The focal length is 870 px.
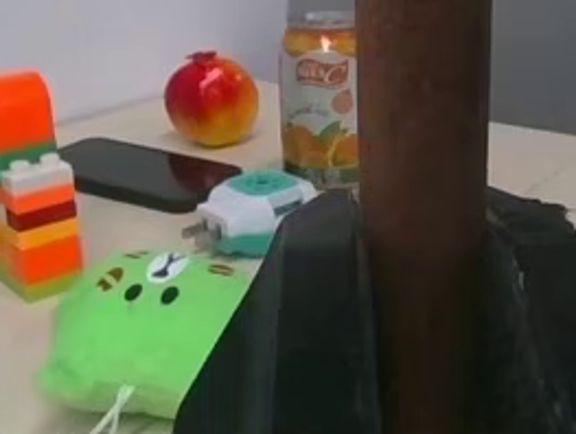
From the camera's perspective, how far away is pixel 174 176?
599 mm

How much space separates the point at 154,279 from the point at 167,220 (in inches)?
7.66

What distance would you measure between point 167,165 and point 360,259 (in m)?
0.553

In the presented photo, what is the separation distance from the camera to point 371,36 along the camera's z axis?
77 millimetres

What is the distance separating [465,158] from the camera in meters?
0.078

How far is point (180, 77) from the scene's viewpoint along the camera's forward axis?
26.40 inches

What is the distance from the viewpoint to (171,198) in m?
0.565

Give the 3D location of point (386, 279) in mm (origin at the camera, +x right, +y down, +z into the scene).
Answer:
(9, 6, 82)

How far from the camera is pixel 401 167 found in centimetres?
7.9

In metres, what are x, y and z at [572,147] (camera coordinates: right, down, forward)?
(0.216, -0.052, 0.642)

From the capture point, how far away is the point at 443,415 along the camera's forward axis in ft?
0.283

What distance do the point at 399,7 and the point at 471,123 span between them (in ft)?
0.041

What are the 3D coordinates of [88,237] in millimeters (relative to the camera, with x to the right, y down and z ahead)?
(-118, 12, 526)

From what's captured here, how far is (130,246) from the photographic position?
509 mm

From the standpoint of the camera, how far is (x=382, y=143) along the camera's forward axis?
7.9 centimetres

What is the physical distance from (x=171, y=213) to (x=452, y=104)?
49.0cm

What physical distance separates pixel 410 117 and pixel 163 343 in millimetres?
272

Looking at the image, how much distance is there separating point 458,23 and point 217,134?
1.981ft
